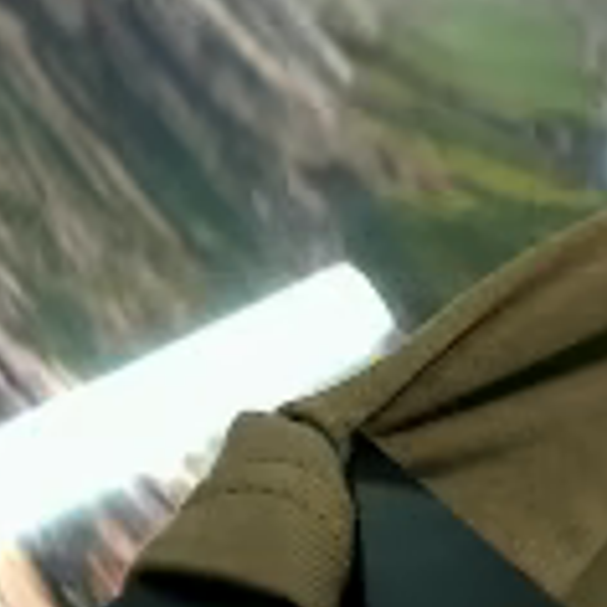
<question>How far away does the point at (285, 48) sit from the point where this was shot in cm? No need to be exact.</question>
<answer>71</answer>
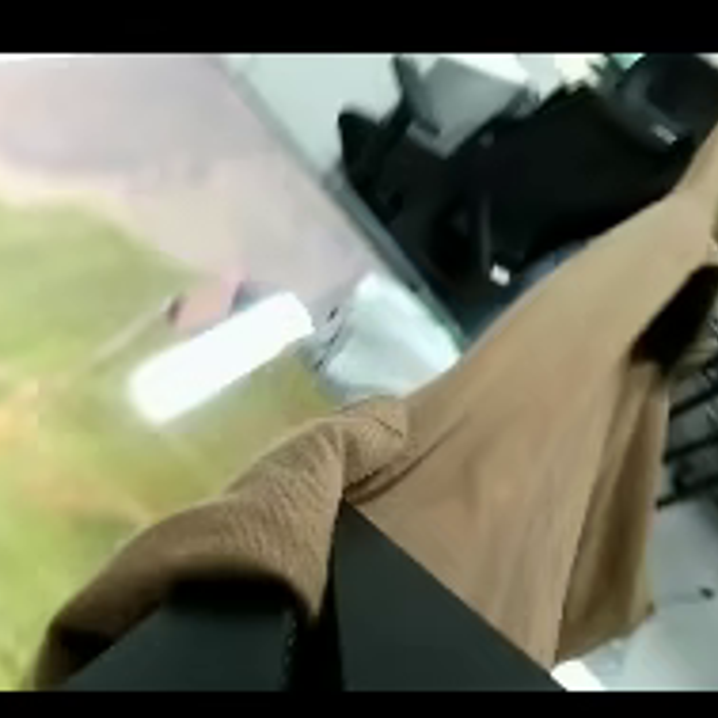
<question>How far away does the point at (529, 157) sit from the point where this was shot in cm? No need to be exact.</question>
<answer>186</answer>
